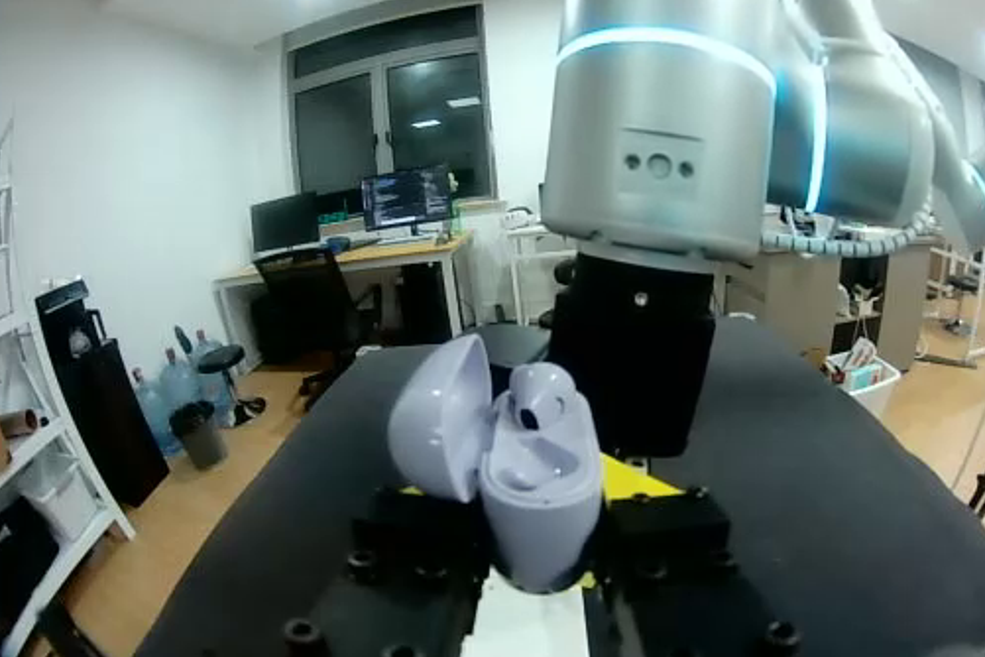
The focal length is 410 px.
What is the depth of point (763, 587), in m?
0.193
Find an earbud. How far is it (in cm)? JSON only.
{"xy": [541, 388], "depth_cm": 9.3}
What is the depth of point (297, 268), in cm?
162.0
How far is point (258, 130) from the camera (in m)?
2.427
